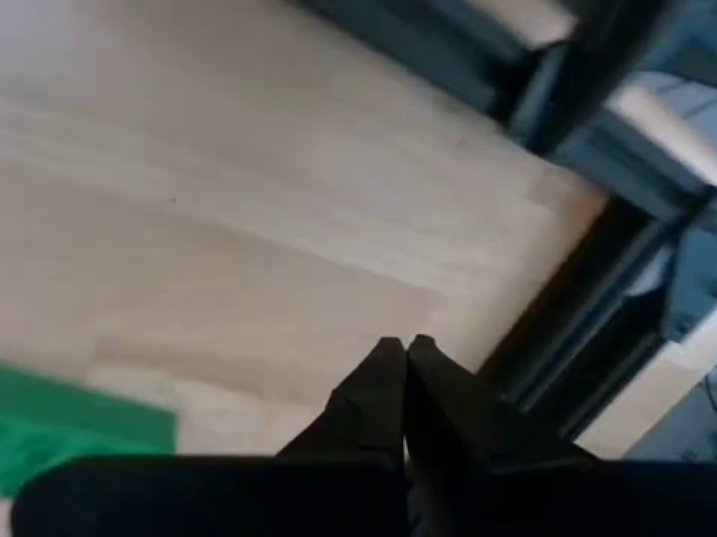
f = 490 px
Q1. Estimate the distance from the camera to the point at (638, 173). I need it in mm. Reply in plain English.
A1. Its depth is about 156 mm.

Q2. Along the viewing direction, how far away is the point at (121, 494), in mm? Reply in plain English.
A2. About 35 mm.

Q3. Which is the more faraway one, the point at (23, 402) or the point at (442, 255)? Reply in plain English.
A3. I think the point at (442, 255).

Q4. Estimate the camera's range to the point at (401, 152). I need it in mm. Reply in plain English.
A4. It's roughly 145 mm from the lens.

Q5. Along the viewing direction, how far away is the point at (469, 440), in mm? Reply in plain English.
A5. Approximately 63 mm.

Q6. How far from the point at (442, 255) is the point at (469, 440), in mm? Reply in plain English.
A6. It comes to 115 mm.

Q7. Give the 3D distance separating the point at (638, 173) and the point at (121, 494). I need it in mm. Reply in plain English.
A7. ~169 mm

